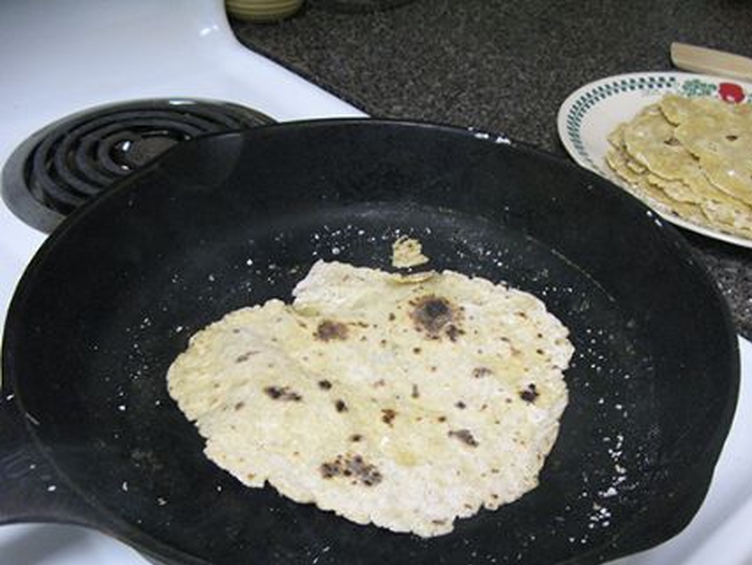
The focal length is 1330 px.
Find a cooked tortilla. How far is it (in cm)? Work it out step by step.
Location: (383, 396)
Opposite edges: (172, 392), (564, 396)
Size in the image = √((564 − 172)² + (396 − 392)²) = 392 px
Physical size ≈ 16.0 cm
Distance = focal length × physical size ÷ size in the image = 1330 × 16.0 ÷ 392 = 54.3 cm
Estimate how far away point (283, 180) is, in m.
0.625
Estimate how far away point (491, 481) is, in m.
0.513
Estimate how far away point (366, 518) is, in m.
0.496
